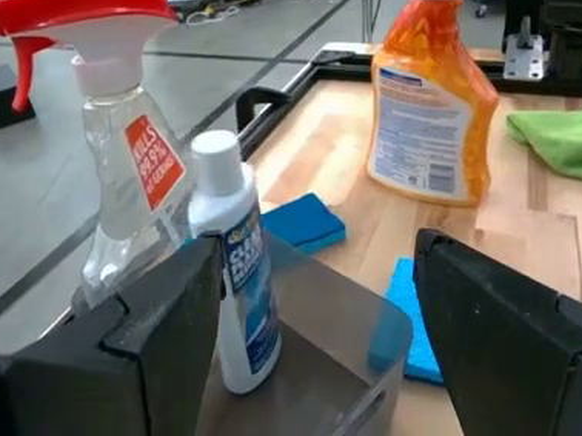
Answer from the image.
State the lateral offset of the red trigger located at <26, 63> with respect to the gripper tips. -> 135 mm to the left
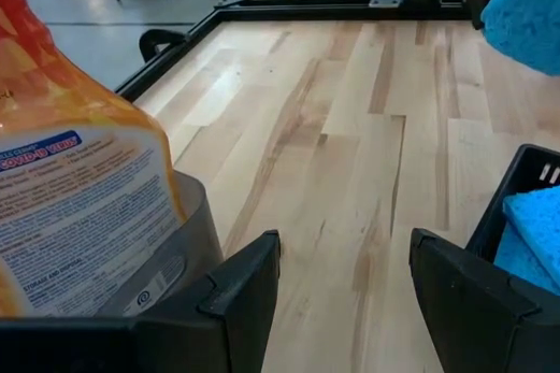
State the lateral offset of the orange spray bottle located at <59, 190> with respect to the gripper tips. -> 127 mm to the left
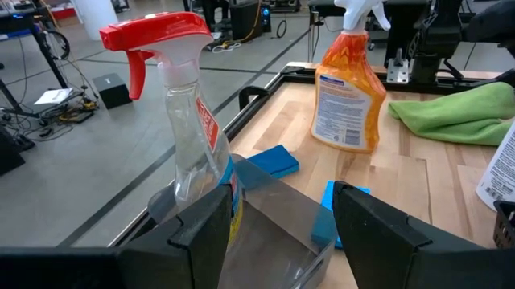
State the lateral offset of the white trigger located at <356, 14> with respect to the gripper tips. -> 129 mm to the right
